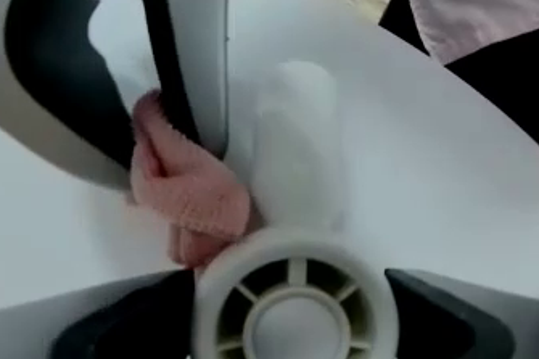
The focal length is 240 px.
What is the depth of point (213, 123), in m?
0.086
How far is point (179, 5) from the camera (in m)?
0.061
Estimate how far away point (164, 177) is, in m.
0.075
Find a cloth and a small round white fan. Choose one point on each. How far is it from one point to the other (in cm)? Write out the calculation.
Cloth: at (195, 189), depth ≈ 7.4 cm
Small round white fan: at (292, 330), depth ≈ 7.3 cm
Gap in the image plane ≈ 5.9 cm
Depth gap = 7.4 - 7.3 = 0.1 cm
Distance = sqrt(gap in the image plane^2 + depth gap^2) = sqrt(5.9^2 + 0.1^2) = 5.9 cm
